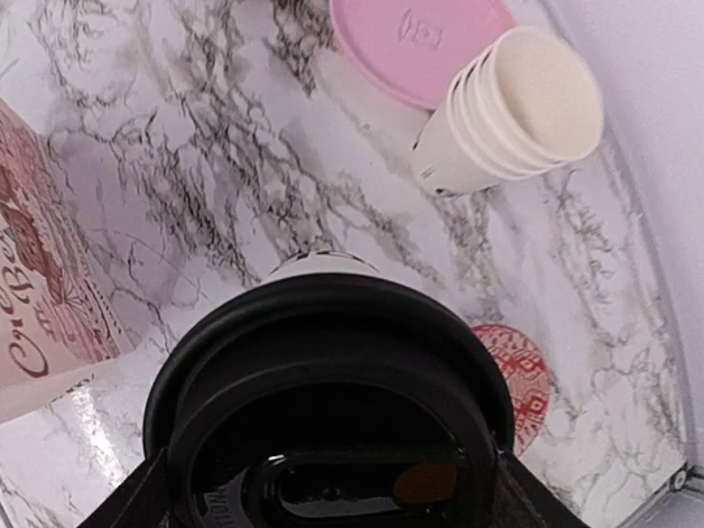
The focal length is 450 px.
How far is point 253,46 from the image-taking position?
0.36 metres

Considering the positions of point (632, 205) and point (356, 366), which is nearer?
point (356, 366)

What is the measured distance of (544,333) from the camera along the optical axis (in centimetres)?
40.2

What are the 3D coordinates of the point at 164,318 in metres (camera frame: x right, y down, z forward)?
(-0.143, 0.043, 0.324)

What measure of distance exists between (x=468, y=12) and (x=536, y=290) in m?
0.29

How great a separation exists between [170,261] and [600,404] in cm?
44.1

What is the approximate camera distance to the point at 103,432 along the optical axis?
0.30 metres

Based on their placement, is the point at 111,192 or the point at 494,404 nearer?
the point at 494,404

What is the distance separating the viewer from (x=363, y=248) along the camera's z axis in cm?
36.8

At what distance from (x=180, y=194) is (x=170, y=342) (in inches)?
4.59

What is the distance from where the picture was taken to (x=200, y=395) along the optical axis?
0.271 ft

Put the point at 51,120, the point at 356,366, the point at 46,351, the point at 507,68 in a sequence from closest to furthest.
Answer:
the point at 356,366 < the point at 46,351 < the point at 507,68 < the point at 51,120

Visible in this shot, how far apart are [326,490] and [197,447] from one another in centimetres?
2.9

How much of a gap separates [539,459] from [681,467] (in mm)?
282

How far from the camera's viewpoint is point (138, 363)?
0.32m

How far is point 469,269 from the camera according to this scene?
38.9cm

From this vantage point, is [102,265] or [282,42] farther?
[282,42]

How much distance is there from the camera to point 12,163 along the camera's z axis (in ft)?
0.72

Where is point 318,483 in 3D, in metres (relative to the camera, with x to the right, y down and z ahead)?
(-0.007, 0.047, 0.089)

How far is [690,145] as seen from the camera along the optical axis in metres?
0.38

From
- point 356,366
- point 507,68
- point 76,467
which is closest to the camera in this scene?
point 356,366

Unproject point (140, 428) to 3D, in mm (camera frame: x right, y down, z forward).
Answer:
(-164, 131, 310)

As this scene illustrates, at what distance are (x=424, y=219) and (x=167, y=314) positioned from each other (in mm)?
226
